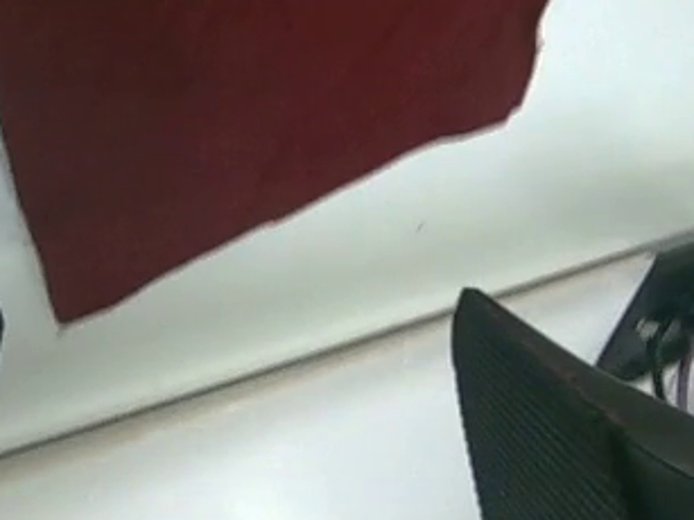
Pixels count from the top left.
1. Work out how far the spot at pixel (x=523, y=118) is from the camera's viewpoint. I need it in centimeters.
33.5cm or so.
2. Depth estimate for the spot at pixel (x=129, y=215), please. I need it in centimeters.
The camera is 23.8cm from the spot at pixel (x=129, y=215).
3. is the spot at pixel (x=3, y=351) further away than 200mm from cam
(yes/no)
Yes.
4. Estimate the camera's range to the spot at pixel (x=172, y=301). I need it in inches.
The depth is 10.8in.
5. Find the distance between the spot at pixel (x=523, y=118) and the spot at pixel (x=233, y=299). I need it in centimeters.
Straight line: 12.8cm.
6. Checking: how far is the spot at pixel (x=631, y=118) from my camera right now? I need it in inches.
Estimated at 15.3in.
